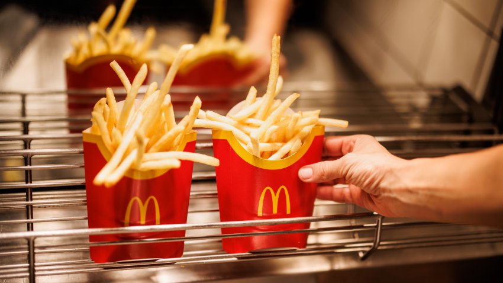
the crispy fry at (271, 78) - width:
8 mm.
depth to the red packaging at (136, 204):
637 mm.
